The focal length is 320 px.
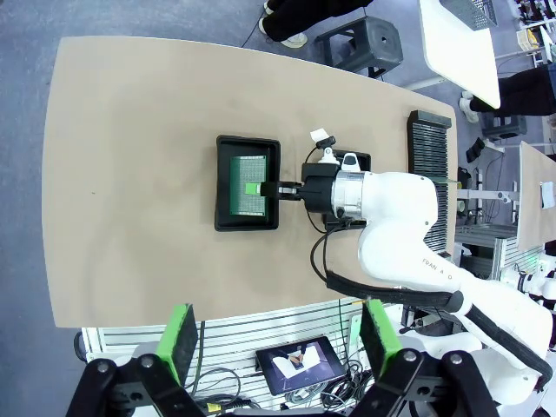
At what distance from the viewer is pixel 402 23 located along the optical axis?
6.456ft

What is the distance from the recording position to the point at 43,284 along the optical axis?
115.1 centimetres

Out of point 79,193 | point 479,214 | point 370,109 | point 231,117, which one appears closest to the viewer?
point 79,193

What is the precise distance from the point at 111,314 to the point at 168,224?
224 millimetres

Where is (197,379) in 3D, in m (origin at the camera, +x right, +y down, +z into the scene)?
(-0.217, 0.450, 0.746)

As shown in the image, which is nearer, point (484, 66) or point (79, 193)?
point (79, 193)

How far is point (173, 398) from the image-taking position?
0.082m

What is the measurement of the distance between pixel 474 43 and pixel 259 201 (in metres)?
1.230

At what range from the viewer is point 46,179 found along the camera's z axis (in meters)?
0.481

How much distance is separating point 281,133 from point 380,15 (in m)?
1.862

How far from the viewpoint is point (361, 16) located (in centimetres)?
179.0

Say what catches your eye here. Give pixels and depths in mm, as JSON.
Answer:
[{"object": "table", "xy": [130, 174], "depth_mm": 555}]

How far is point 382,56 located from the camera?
1417 millimetres

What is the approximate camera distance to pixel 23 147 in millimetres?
1069

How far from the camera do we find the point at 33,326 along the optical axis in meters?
1.128

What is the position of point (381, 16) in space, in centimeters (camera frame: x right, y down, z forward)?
(75.1, -141.4, 187.4)

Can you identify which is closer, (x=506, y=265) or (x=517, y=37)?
(x=506, y=265)

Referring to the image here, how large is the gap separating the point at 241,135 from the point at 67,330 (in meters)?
1.329
